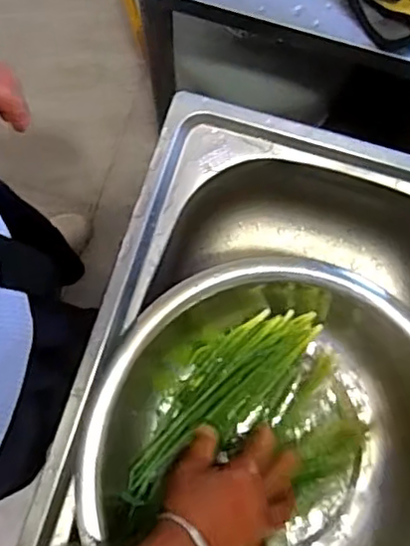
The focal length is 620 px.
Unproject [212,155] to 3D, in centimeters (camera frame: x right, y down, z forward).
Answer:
(0.7, -11.4, 58.5)

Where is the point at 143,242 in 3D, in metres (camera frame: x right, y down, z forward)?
(-0.055, -0.031, 0.571)

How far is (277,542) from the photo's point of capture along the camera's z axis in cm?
63.0

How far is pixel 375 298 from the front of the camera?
1.835 ft

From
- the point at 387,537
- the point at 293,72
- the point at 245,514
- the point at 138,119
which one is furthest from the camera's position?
the point at 138,119

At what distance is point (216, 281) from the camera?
562mm

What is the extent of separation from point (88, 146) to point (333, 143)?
0.859m

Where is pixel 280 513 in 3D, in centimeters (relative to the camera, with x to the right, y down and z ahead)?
(6.6, 20.1, 58.5)

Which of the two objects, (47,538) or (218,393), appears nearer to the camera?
(47,538)

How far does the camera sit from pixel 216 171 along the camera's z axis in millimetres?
587

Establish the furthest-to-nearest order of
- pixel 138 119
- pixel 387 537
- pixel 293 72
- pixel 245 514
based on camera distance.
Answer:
pixel 138 119, pixel 293 72, pixel 387 537, pixel 245 514

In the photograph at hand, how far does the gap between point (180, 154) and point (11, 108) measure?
6.94 inches

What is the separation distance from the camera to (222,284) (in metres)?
0.564

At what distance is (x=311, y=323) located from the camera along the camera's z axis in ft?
2.091

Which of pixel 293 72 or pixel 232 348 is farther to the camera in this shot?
pixel 293 72

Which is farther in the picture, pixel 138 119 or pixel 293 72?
pixel 138 119

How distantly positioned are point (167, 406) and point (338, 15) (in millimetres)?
429

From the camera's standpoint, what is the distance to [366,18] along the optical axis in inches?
23.29

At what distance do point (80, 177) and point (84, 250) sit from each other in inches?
6.03

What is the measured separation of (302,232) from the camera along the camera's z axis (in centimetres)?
71.5

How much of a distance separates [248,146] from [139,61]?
0.884 meters

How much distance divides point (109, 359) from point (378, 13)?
42.6 centimetres

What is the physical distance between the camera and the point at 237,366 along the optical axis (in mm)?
636
